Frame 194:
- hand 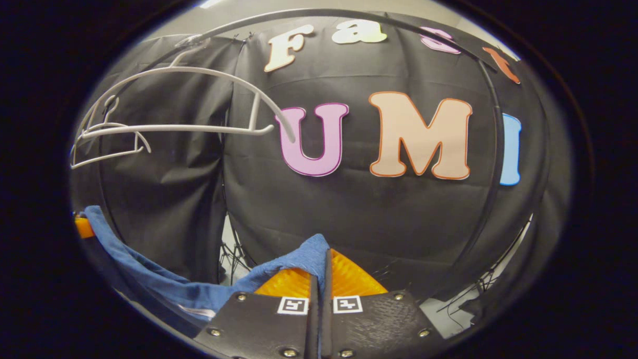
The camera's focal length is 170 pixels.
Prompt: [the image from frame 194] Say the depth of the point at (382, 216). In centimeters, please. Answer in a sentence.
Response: From where the picture was taken, the point at (382, 216) is about 53.7 centimeters away.

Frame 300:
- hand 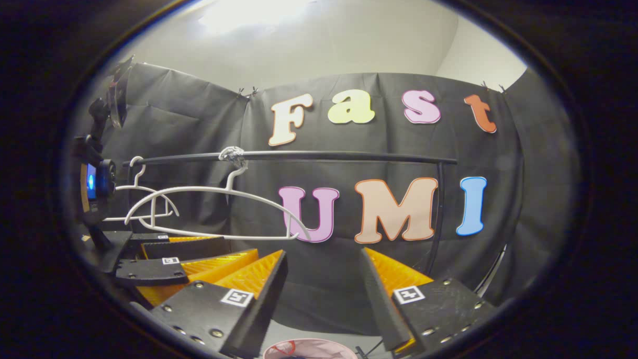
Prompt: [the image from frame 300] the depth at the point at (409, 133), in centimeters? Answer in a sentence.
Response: The estimated depth of the point at (409, 133) from the camera is 62.0 centimeters.

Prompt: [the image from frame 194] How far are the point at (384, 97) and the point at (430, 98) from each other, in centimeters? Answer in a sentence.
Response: Measured point to point, the point at (384, 97) and the point at (430, 98) are 15.9 centimeters apart.

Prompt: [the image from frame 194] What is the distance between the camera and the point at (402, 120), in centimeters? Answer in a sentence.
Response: From the lens, the point at (402, 120) is about 41.7 centimeters away.

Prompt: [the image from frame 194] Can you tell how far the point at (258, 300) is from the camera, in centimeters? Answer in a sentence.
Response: The distance from the camera to the point at (258, 300) is 5.7 centimeters.

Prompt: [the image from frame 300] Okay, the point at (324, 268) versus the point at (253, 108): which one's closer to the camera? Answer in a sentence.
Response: In the comparison between the point at (324, 268) and the point at (253, 108), the closer to the camera is the point at (324, 268).

